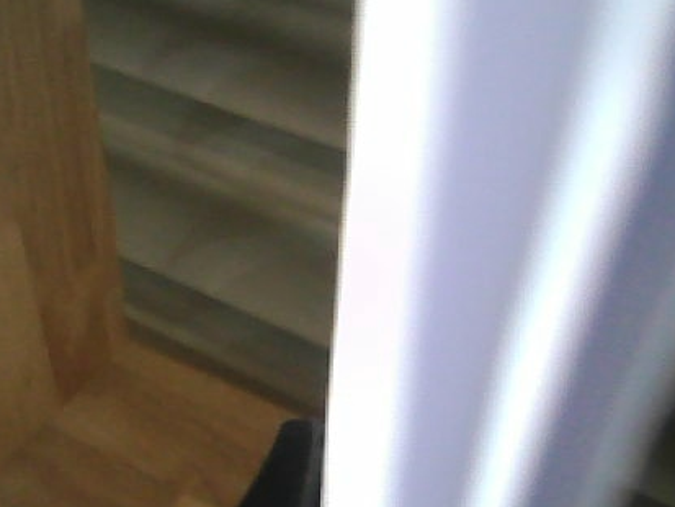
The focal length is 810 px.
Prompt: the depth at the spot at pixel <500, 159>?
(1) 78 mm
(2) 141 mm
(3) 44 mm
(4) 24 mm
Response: 3

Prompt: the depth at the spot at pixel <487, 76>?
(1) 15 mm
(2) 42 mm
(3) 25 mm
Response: 2

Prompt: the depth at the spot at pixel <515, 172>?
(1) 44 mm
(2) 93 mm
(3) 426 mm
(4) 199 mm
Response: 1

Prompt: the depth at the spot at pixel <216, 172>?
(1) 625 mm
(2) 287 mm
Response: 1

